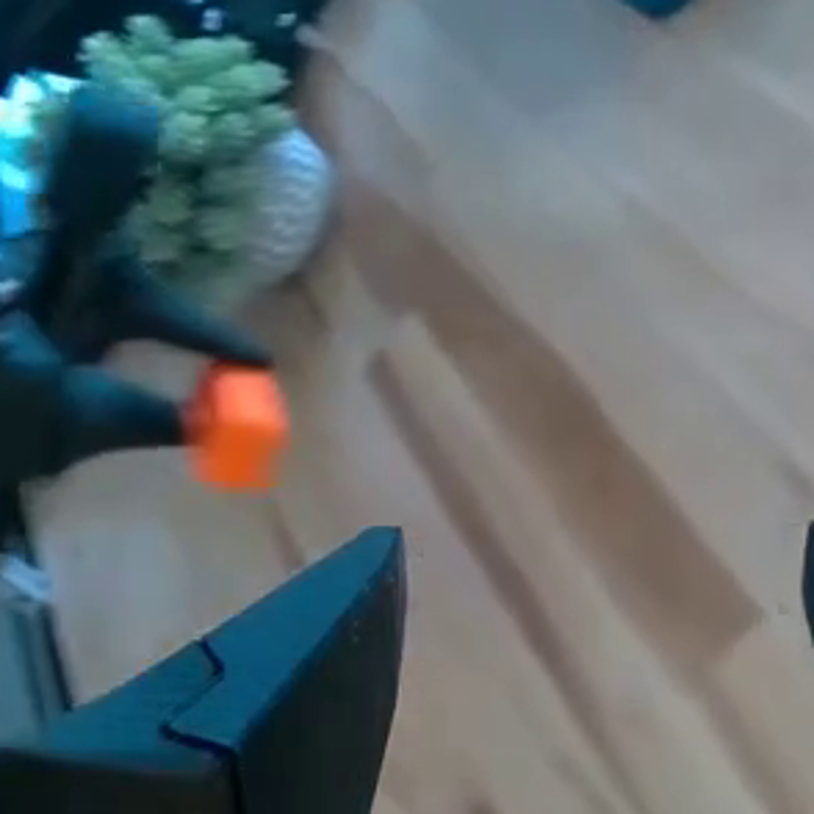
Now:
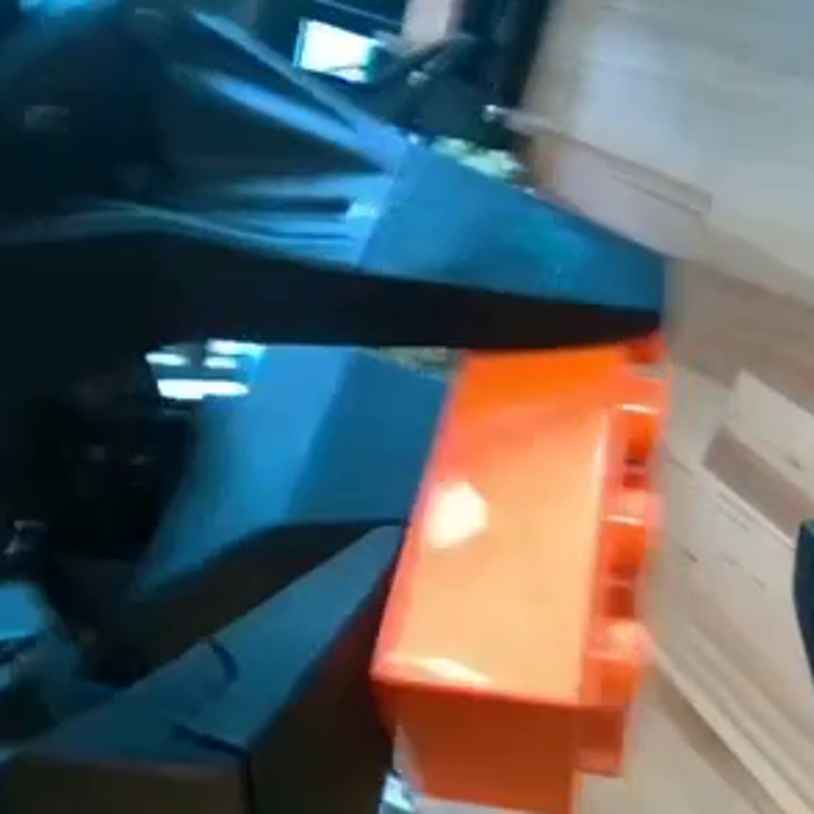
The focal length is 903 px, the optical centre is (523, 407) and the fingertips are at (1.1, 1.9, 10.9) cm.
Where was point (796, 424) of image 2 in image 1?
[436, 361]
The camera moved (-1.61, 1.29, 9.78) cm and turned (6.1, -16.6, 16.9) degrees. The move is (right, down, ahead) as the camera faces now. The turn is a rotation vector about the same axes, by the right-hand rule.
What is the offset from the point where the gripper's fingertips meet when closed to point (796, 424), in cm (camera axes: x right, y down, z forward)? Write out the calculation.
Match in image 1: (436, 361)
Lens distortion: small
Without the rotation = (436, 361) rotated by (-6.1, 16.6, -16.9) degrees = (701, 445)
Parallax in x = 701 - 796 = -95 px
Pixels from centre = 701 - 523 = 178 px
Depth = (focal length · move right - pixels from centre · move ahead) / parallax = (903 · (-1.61) - 178 · 9.78) / (-95) = (-1453.83 - 1740.84) / (-95) = -3194.67 / (-95) = 33.6 cm
Right of the camera = (x - centre x) · depth / focal length = (796 - 523) · 33.6 / 903 = 10.2 cm
Down from the camera = (y - centre y) · depth / focal length = (424 - 407) · 33.6 / 903 = 0.6 cm
Offset = (right, down, depth) - fingertips = (10.2, 0.6, 33.6) - (1.1, 1.9, 10.9) = (9.1, -1.3, 22.7) cm
Between the fingers? no
